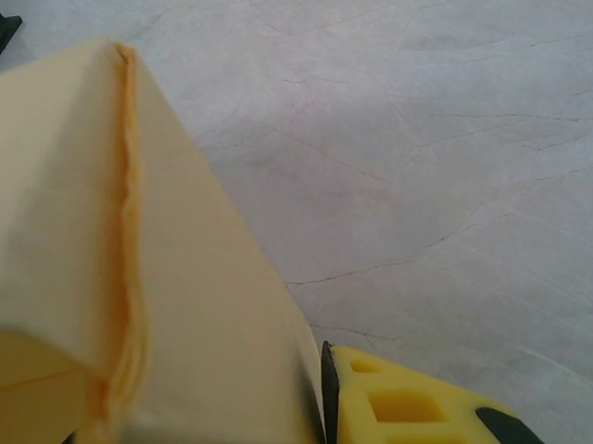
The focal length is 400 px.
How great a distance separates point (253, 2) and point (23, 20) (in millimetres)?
172

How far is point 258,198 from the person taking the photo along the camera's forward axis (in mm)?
165

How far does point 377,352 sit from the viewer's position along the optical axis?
4.97 inches

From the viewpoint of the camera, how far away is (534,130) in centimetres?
16.0

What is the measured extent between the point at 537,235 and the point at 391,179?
5.4 cm

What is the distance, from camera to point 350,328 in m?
0.132

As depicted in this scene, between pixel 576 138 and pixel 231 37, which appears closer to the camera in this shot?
pixel 576 138

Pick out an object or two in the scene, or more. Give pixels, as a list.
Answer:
- creased ridge [128, 236]

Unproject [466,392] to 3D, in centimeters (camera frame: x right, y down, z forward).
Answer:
(2.9, 2.9, 6.8)

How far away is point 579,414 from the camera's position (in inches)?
4.32

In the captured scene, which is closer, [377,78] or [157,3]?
[377,78]

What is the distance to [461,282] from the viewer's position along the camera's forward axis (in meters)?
0.133

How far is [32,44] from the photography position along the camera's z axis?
259 mm

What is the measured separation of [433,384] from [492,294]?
0.071 m

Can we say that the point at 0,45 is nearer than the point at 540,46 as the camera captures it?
No

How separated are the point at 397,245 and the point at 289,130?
2.91 inches

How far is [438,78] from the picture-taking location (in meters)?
0.183

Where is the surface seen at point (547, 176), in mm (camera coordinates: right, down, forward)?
(93, -17, 149)
